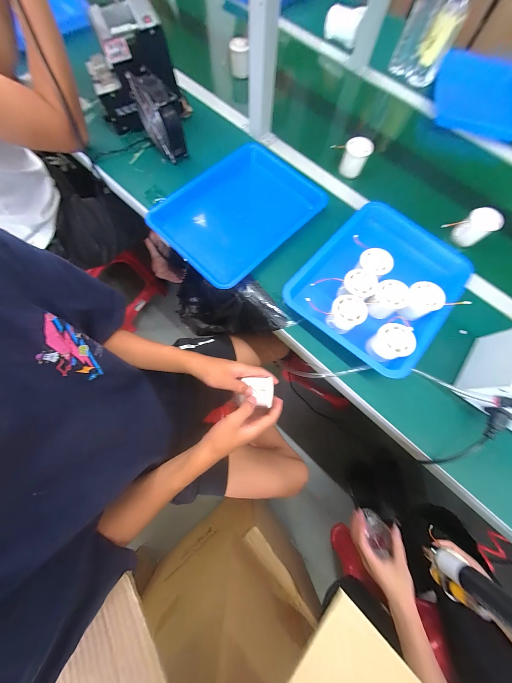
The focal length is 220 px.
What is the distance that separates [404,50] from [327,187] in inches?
21.88

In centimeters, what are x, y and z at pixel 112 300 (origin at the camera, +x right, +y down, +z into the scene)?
(-25.8, -7.4, 39.5)

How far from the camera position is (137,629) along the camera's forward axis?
0.797 feet

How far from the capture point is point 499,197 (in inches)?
27.14

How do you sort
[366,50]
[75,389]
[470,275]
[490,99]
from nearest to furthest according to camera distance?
[75,389] < [470,275] < [490,99] < [366,50]

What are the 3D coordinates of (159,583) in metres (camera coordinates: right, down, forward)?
(-0.297, 0.746, 0.680)

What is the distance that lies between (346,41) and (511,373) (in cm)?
103.6

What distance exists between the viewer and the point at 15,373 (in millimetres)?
209

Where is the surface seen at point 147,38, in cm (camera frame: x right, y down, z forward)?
(-21.9, -61.0, 44.5)

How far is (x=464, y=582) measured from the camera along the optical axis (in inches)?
10.91

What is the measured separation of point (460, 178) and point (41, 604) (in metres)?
1.238

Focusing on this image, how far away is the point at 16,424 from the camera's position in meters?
0.197

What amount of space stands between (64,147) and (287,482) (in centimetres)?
95.8

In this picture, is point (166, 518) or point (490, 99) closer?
point (490, 99)

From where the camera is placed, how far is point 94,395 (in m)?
0.301

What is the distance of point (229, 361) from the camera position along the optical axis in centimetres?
42.2

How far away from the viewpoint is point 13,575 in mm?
166

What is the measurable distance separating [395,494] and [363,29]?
159.3cm

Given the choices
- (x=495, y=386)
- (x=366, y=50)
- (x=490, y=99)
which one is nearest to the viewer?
(x=495, y=386)

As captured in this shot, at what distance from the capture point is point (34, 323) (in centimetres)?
23.8

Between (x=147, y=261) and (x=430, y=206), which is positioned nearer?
(x=430, y=206)

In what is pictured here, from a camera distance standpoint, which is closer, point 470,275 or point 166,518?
point 470,275

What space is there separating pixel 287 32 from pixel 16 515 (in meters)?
1.346
